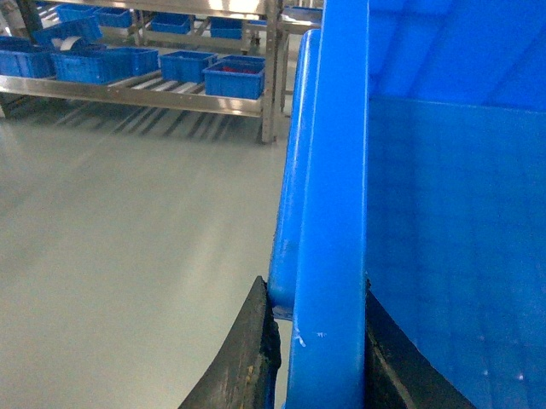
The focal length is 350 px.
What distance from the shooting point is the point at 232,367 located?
7.0 cm

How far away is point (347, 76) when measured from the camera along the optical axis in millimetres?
99

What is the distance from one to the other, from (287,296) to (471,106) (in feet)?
0.91

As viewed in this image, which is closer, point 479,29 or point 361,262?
point 361,262

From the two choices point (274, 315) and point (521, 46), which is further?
point (521, 46)

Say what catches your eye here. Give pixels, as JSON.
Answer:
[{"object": "roller rack", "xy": [153, 89]}]

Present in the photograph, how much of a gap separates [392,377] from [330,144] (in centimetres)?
5.5

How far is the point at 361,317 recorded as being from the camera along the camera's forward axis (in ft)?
0.24

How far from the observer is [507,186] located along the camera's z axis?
0.884 feet

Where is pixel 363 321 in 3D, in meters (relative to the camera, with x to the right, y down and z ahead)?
(0.017, 0.023, 0.072)

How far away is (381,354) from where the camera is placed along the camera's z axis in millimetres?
74

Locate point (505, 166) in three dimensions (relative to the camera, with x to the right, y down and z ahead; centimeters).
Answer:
(17.7, -3.7, 27.6)

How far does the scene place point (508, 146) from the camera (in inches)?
11.07

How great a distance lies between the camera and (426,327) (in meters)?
0.22

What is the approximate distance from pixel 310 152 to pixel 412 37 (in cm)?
20.6

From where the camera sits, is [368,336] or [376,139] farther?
[376,139]

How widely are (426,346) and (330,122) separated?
0.18m

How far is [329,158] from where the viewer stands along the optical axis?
88 millimetres
